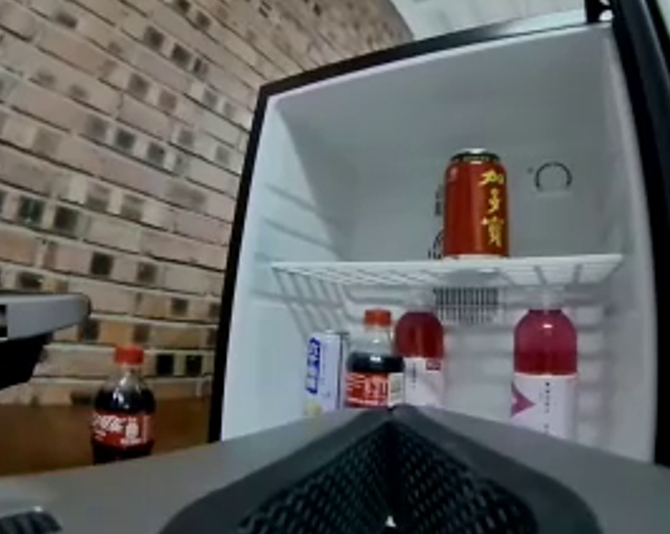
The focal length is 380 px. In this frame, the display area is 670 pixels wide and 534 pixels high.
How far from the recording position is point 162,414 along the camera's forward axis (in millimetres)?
768

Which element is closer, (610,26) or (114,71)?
(610,26)

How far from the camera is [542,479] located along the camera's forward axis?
0.067 metres

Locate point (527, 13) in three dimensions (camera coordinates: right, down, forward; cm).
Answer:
(110.7, -151.5, 178.0)

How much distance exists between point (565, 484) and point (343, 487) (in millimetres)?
52

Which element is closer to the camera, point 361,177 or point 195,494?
point 195,494

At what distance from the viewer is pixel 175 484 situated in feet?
0.251

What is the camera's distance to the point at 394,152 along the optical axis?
0.511m

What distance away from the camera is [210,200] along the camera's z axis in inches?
34.13

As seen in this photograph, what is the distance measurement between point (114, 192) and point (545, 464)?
2.610 ft

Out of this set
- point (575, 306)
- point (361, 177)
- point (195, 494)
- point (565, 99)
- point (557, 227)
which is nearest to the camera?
point (195, 494)

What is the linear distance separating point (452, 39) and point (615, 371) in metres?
0.356

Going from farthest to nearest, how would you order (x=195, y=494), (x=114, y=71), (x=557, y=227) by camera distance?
1. (x=114, y=71)
2. (x=557, y=227)
3. (x=195, y=494)

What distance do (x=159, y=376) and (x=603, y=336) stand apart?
30.96 inches

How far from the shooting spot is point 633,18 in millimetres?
173

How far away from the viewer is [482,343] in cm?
44.7

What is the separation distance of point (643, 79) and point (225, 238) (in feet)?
2.839

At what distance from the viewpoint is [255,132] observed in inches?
17.33

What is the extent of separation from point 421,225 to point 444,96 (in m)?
0.194

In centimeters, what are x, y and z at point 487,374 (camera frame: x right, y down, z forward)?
(18.2, 13.5, 43.6)

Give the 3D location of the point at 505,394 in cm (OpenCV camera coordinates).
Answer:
(19.9, 15.7, 41.9)

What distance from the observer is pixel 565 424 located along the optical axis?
0.302 metres

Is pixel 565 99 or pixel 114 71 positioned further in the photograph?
pixel 114 71
